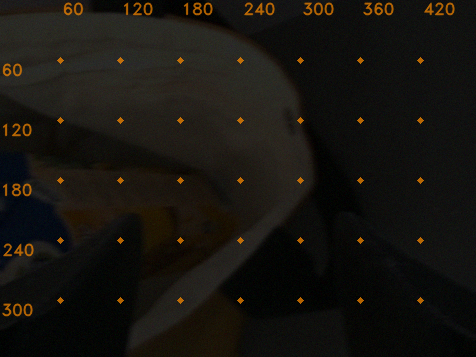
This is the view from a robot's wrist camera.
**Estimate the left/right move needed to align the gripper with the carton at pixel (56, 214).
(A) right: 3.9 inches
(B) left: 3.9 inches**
B

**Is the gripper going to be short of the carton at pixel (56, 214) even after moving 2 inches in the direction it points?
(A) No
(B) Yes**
B

